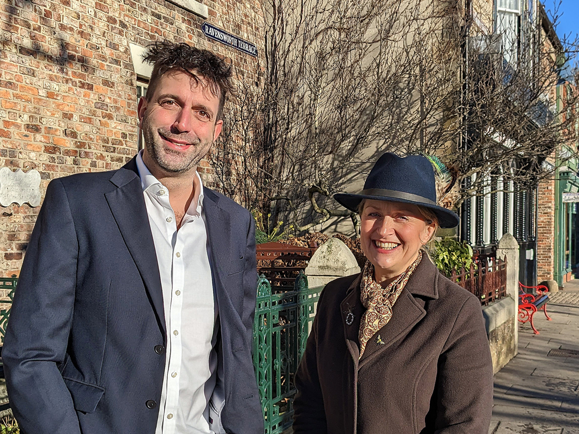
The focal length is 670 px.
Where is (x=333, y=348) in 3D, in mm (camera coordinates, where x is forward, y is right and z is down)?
(2445, 161, 477)

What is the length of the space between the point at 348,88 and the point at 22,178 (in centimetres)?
563

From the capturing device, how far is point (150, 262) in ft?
6.78

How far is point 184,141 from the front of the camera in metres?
2.26

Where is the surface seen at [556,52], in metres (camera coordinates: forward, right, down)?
(11.62, 4.63, -2.86)

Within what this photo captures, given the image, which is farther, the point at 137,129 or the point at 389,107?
the point at 389,107

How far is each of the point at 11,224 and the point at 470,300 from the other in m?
4.99

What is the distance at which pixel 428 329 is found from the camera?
2274mm

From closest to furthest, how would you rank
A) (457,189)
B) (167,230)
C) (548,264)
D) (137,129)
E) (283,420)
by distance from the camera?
(167,230) → (283,420) → (137,129) → (457,189) → (548,264)

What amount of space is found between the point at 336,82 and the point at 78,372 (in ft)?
29.7

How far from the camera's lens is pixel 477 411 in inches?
85.2

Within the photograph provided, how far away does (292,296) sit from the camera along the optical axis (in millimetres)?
4567

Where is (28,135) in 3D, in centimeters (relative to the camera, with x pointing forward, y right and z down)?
(628, -241, -75)

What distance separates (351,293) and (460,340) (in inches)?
18.4

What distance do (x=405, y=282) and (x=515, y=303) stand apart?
7.39m

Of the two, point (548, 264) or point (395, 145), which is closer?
point (395, 145)

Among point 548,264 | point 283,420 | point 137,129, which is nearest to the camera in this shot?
point 283,420

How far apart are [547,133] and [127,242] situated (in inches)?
383

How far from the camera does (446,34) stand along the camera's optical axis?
10.6 metres

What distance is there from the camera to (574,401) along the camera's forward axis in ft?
22.6

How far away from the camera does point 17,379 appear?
1.84m

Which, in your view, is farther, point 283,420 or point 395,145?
point 395,145

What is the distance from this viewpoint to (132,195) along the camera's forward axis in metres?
2.17
